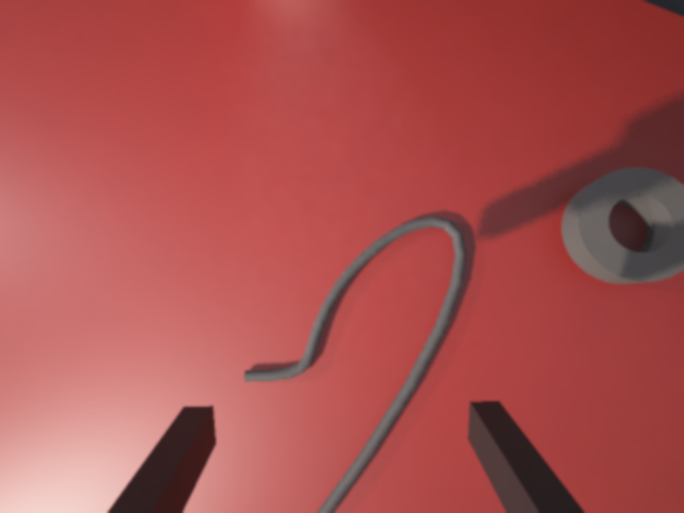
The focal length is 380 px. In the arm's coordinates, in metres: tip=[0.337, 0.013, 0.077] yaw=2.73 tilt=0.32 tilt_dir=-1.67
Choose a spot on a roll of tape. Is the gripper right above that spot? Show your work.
Roll of tape: at (653, 209)
Where the gripper would land: (356, 376)
Error right in the picture ≈ 0.168 m
Error up in the picture ≈ 0.092 m
Picture right, in the arm's axes = (cos(yaw), sin(yaw)) = (cos(2.73), sin(2.73)) = (-0.916, 0.400)
Picture up, in the arm's axes = (-sin(yaw), cos(yaw)) = (-0.400, -0.916)
Move = error right · picture right + error up · picture up = 0.168 · (-0.916, 0.400) + 0.092 · (-0.400, -0.916) = (-0.191, -0.017) m
Target = tip + move = (0.337, 0.013) + (-0.191, -0.017) = (0.146, -0.004) m
Distance to move = √((-0.191)² + (-0.017)²) = 0.192 m
Lined up (within 0.02 m)? 0.192 ≥ 0.02, so no
